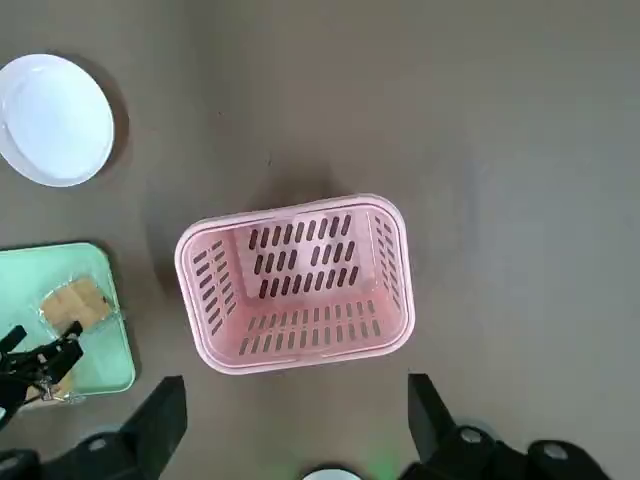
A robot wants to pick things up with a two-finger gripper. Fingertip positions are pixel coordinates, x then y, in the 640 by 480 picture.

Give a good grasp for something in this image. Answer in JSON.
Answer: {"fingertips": [[282, 196], [287, 224]]}

